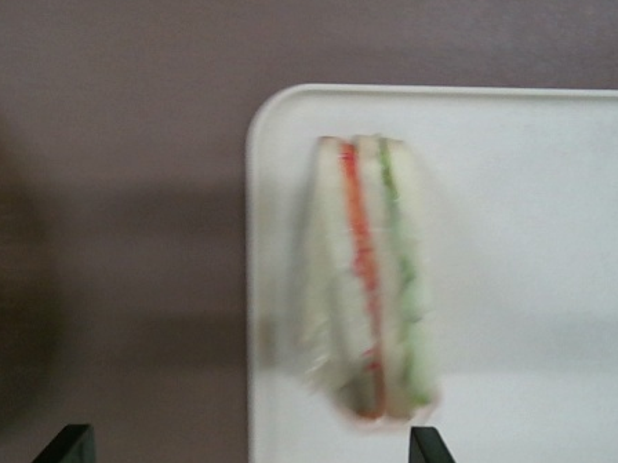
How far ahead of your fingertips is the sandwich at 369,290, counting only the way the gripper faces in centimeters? 8.8 cm.
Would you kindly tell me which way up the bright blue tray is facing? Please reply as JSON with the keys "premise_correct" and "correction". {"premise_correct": false, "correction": "The tray is white, not bright blue."}
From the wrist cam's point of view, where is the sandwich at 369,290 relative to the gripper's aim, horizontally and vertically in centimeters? Right 4.6 cm / up 2.5 cm.
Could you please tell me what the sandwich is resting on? The white tray
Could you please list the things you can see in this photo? A sandwich, a white tray, a brownish-grey surface and dark gripper tips
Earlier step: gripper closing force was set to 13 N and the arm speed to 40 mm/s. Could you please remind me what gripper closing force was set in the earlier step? 13 N
